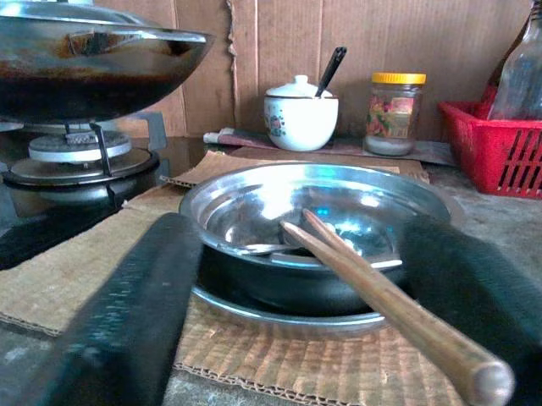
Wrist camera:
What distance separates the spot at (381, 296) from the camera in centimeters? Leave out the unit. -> 8.1
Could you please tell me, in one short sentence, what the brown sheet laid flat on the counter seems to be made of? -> It seems to be made of corrugated cardboard.
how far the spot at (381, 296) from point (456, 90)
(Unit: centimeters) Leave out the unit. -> 55.7
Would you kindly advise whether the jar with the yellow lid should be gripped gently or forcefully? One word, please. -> Gently
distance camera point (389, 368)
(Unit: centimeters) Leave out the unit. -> 14.0
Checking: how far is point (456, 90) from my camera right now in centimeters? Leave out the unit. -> 53.4
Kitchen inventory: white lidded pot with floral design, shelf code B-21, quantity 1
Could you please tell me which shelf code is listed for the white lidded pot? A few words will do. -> Shelf code B-21
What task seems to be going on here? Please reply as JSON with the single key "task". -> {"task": "handling kitchenware on a counter"}
